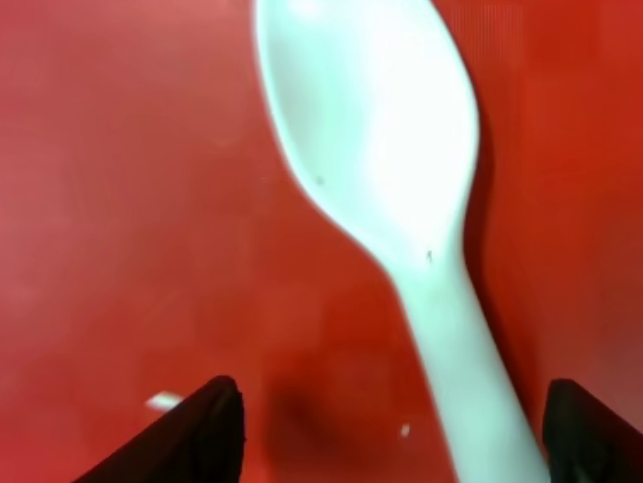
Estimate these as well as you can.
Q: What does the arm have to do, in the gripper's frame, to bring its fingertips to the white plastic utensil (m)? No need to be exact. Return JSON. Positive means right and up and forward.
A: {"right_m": 0.00, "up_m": 0.05, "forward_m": 0.02}
